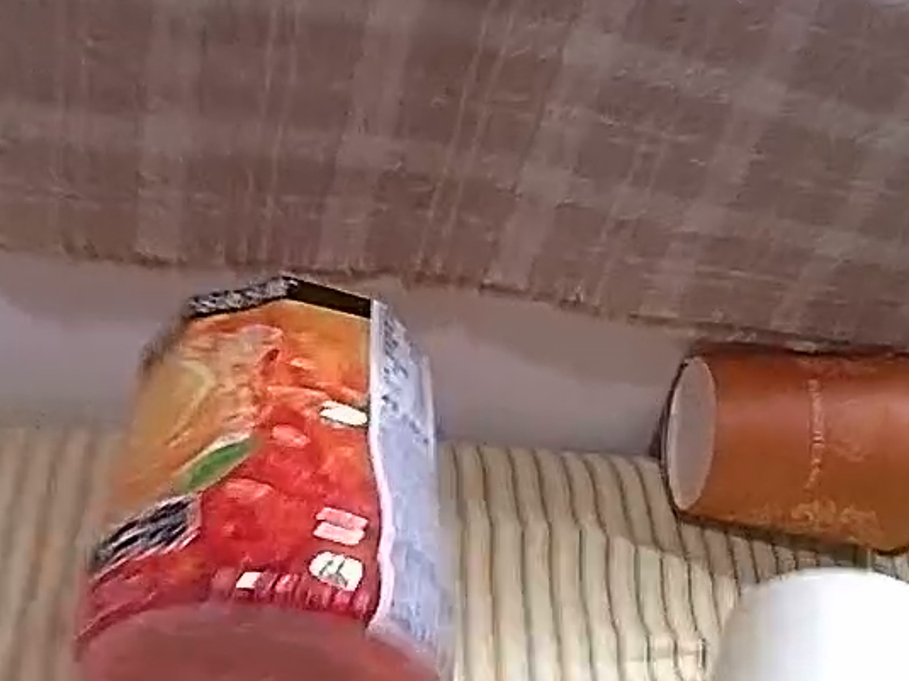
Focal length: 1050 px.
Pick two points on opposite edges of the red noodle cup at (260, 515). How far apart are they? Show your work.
Real size ≈ 7.1 cm
Edge pixels: (102, 519), (437, 511)
Apparent size = √((437 − 102)² + (519 − 511)²) = 335 px
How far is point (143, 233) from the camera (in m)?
0.238
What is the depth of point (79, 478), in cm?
30.7
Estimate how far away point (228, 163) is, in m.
0.226
